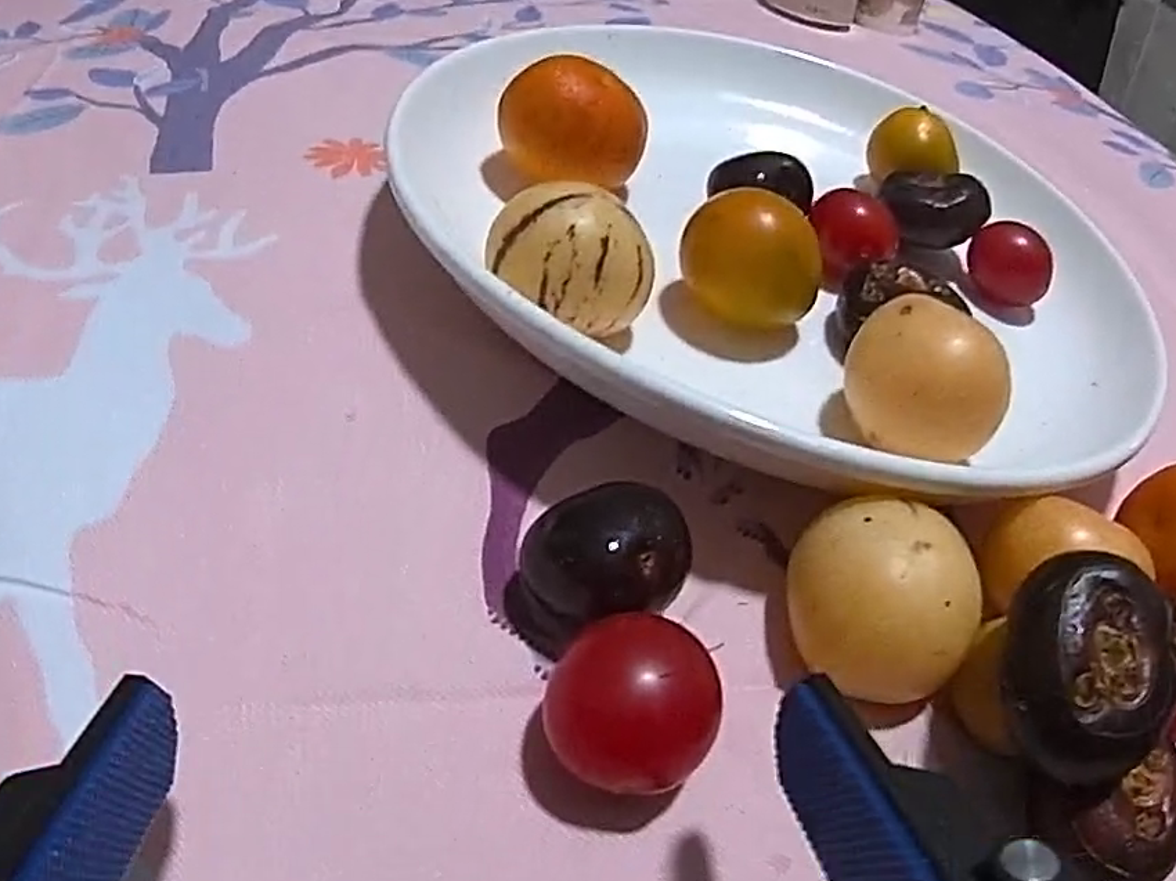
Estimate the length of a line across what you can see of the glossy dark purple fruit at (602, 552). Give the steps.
Actual size ≈ 3.3 cm
Edge pixels: (518, 572), (689, 533)
Size in pixels = √((689 - 518)² + (572 - 533)²) = 175 px
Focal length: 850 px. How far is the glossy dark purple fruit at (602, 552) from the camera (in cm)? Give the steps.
Distance = focal length · actual size / size in pixels = 850 · 3.3 / 175 = 16.0 cm
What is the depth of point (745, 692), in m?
0.159
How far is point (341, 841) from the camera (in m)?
0.132
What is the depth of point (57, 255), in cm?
24.0
